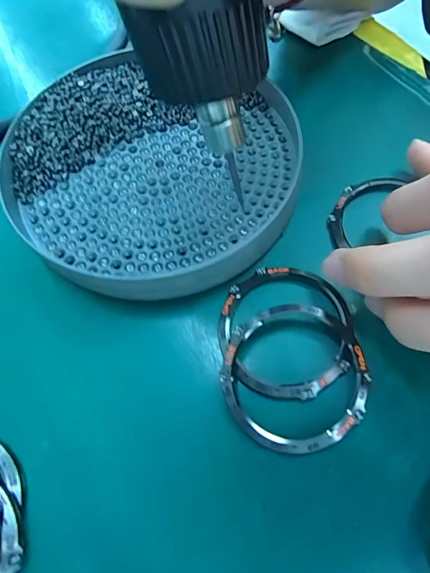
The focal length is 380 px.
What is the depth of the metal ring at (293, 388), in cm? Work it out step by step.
Edge pixels: (218, 334), (353, 334)
Real size ≈ 4.8 cm
Size in the image = 353 - 218 = 135 px
Distance from the camera = focal length * real size / size in the image = 380 * 4.8 / 135 = 13.5 cm
